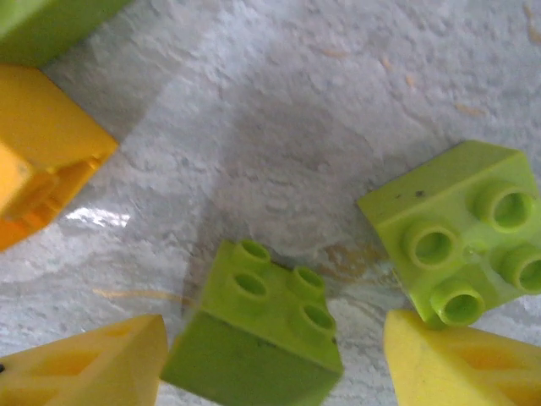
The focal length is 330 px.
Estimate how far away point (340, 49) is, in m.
0.07
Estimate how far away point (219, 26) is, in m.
0.07
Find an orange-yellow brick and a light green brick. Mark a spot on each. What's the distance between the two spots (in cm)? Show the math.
Orange-yellow brick: at (38, 152), depth ≈ 5.7 cm
Light green brick: at (258, 334), depth ≈ 6.1 cm
Offset across the image ≈ 5.0 cm
Depth offset = 6.1 - 5.7 = 0.4 cm
Total distance = √(offset across the image² + depth offset²) = √(5.0² + 0.4²) = 5.0 cm
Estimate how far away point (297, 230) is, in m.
0.09
